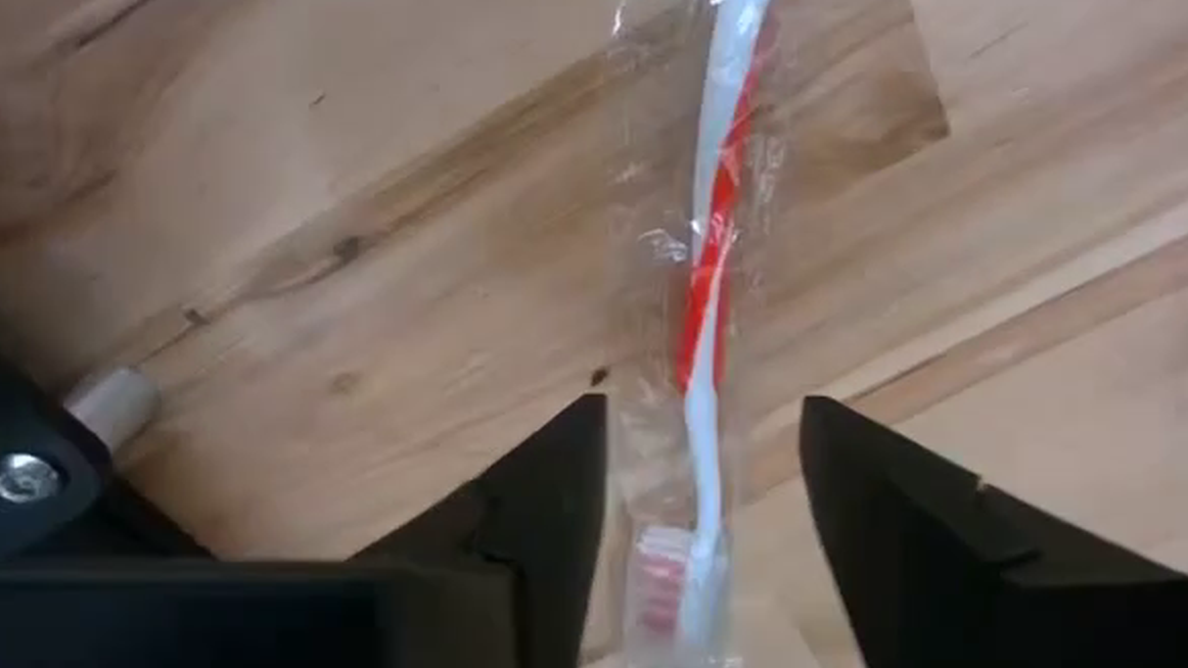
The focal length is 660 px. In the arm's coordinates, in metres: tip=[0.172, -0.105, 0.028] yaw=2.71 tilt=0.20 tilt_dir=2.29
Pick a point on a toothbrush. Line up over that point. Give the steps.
Toothbrush: pixel (683, 564)
Where the gripper would land: (664, 348)
Error right in the picture ≈ 0.005 m
Error up in the picture ≈ -0.059 m
Picture right, in the arm's axes = (cos(yaw), sin(yaw)) = (cos(2.71), sin(2.71)) = (-0.908, 0.418)
Picture up, in the arm's axes = (-sin(yaw), cos(yaw)) = (-0.418, -0.908)
Move = error right · picture right + error up · picture up = 0.005 · (-0.908, 0.418) + (-0.059) · (-0.418, -0.908) = (0.020, 0.056) m
Target = tip + move = (0.172, -0.105) + (0.020, 0.056) = (0.192, -0.049) m
Distance to move = √(0.020² + 0.056²) = 0.059 m
Lined up to begin with (within 0.02 m)? 0.059 ≥ 0.02, so no
